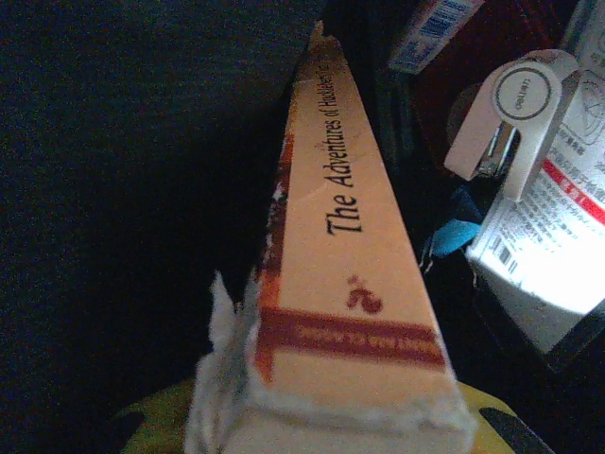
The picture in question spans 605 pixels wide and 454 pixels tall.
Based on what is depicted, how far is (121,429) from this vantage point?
2.31 inches

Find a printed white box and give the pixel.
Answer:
[544, 241]

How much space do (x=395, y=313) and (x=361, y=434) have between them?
18mm

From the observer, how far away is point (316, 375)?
47 millimetres

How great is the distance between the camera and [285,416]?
45mm

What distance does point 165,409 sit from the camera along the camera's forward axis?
6.3cm

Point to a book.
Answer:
[350, 246]

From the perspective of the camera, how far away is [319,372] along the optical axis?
0.048 meters

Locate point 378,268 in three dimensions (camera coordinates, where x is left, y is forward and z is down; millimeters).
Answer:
(-13, 64, 7)

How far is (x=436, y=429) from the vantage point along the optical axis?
0.144ft

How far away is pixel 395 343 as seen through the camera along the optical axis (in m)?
0.052

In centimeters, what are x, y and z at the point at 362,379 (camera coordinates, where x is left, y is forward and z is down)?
(-0.7, 4.7, 2.0)

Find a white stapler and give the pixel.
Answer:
[506,118]

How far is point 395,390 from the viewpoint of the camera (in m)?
0.046
